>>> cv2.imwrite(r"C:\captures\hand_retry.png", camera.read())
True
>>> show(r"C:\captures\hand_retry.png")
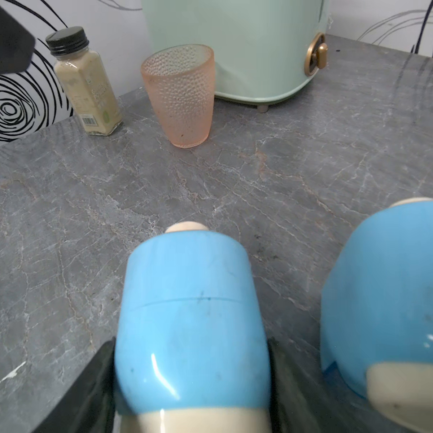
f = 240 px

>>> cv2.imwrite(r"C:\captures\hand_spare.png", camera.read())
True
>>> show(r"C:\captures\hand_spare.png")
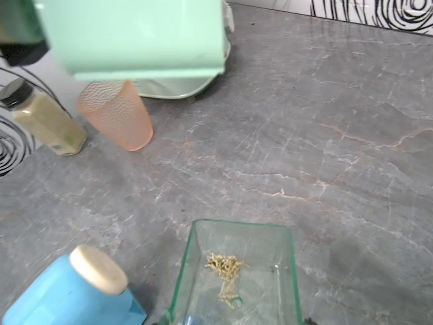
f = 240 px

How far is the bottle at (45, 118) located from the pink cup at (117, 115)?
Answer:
~13.3cm
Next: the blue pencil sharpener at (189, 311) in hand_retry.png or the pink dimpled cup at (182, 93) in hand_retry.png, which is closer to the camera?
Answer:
the blue pencil sharpener
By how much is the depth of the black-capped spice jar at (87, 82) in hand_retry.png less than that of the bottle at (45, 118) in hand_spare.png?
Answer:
6.8cm
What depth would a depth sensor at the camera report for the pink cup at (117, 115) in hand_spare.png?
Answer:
~30.0cm
